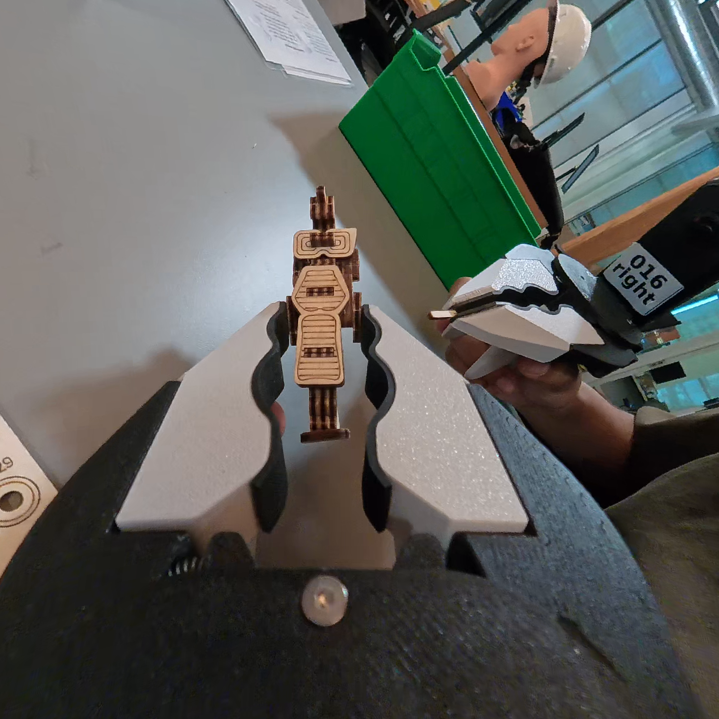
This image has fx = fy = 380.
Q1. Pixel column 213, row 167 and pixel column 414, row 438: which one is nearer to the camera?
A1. Pixel column 414, row 438

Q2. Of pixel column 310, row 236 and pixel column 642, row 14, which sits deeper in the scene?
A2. Pixel column 642, row 14

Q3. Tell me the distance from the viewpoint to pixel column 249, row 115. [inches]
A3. ~9.9 in

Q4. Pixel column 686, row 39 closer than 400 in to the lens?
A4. Yes

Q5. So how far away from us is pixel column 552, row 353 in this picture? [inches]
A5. ~7.8 in

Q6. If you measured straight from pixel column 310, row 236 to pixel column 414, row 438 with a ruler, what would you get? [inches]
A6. ~3.5 in

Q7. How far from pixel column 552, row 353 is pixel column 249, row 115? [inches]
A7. ~9.7 in

